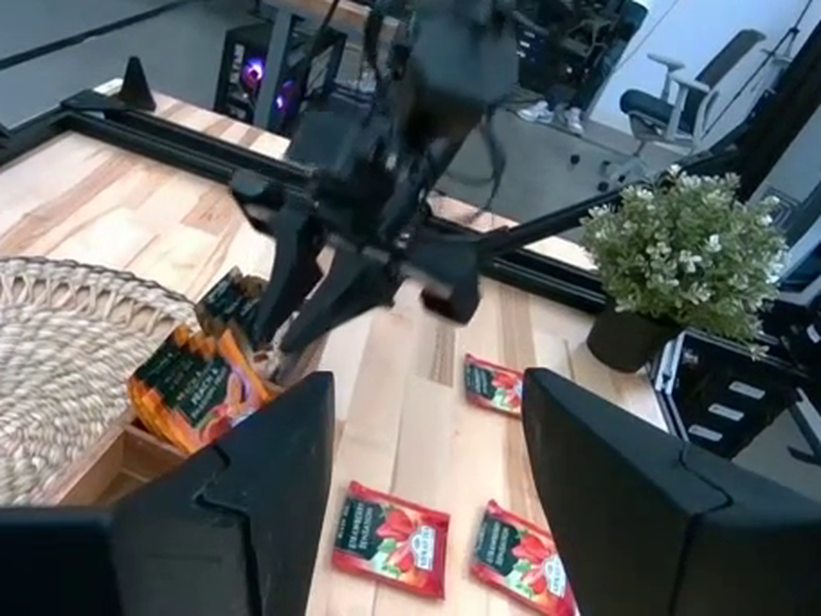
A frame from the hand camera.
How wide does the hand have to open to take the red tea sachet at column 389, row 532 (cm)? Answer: 7.3 cm
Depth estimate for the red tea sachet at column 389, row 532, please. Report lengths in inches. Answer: 15.3 in
